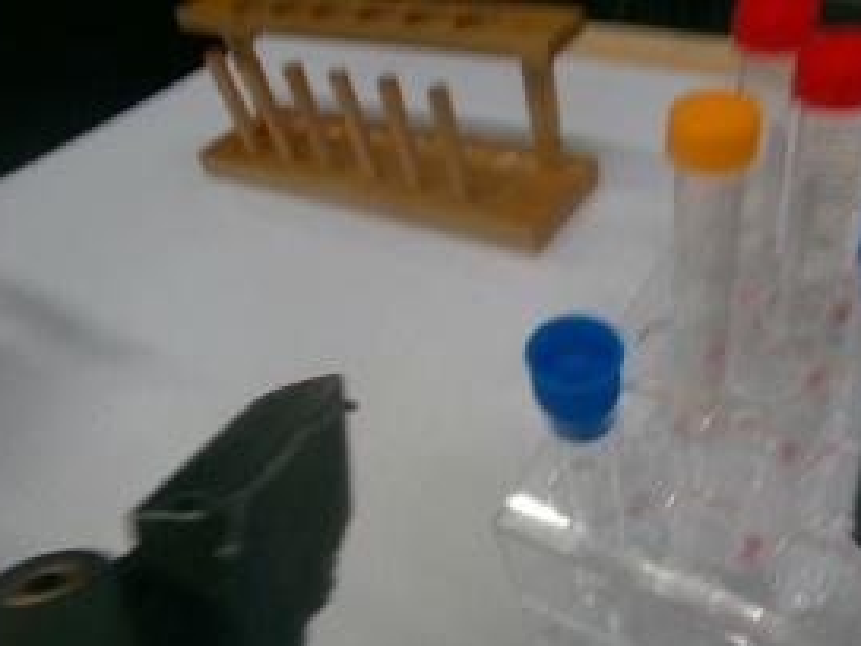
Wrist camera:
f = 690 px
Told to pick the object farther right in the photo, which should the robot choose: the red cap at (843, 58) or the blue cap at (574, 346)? the red cap
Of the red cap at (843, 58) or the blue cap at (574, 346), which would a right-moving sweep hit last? the red cap
